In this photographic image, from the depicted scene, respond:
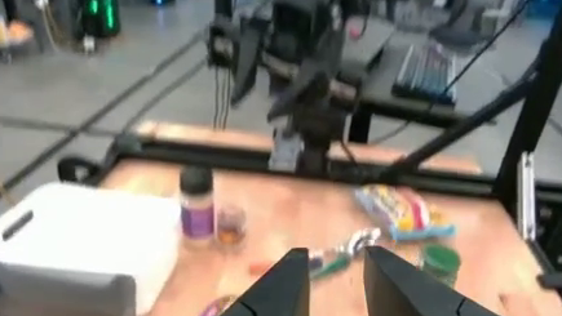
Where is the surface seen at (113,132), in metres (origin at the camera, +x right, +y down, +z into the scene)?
(-1.087, -0.163, 2.764)

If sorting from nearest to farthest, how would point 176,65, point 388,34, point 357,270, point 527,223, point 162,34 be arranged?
point 357,270 < point 527,223 < point 388,34 < point 176,65 < point 162,34

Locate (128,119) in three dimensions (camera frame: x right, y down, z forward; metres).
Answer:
(-1.055, -0.264, 2.960)

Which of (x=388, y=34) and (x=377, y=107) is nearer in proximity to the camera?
(x=377, y=107)

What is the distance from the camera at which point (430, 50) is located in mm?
1359

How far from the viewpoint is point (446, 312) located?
0.07m

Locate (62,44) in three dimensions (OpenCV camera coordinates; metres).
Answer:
(-2.178, -1.128, 4.317)

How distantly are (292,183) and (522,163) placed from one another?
403 millimetres

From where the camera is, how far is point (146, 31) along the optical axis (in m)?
5.12

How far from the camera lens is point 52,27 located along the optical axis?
424.0cm

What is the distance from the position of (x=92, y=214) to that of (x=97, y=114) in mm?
2686

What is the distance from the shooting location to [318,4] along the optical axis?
0.45 metres

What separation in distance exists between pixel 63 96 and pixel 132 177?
2.91m

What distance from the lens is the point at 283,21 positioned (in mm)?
457

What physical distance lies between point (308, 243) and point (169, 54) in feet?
13.54

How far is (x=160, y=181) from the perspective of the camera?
2.449 ft

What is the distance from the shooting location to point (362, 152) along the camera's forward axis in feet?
2.88

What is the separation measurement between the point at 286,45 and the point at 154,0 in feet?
19.38

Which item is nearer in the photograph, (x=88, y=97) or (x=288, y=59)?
(x=288, y=59)

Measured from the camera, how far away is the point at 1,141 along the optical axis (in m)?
2.59

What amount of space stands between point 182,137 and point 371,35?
704mm

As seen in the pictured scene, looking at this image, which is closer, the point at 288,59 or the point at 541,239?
the point at 288,59

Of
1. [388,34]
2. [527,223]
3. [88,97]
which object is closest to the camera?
[527,223]
